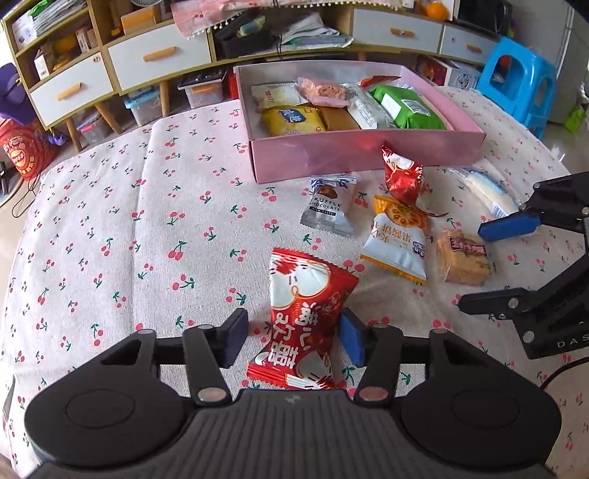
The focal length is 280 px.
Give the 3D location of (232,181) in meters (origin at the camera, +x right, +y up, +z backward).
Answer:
(-0.052, 0.060, -0.233)

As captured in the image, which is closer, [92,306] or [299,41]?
[92,306]

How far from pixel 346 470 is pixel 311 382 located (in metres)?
0.093

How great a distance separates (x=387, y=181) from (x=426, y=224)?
0.169ft

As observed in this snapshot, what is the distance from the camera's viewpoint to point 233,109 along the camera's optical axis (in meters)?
0.311

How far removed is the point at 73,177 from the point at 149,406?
0.349 meters

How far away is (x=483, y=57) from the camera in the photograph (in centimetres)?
91.2

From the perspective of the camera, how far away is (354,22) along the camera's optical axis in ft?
2.520

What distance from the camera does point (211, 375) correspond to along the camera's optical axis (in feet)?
0.224

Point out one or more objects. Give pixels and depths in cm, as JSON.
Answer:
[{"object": "cherry-print cloth", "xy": [140, 206], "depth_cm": 22.4}, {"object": "pink box", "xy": [353, 155], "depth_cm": 22.1}, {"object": "red snack packet", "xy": [306, 313], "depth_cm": 13.3}]

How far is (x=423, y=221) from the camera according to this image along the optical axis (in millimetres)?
197

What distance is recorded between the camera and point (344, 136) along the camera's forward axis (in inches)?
8.00

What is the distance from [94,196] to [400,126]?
33.2 cm

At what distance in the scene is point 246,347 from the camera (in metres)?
0.155

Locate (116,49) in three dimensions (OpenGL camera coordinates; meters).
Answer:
(-0.609, 0.698, -0.608)

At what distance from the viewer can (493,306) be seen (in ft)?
0.441

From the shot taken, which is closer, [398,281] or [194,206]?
[398,281]

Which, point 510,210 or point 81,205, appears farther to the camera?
point 81,205
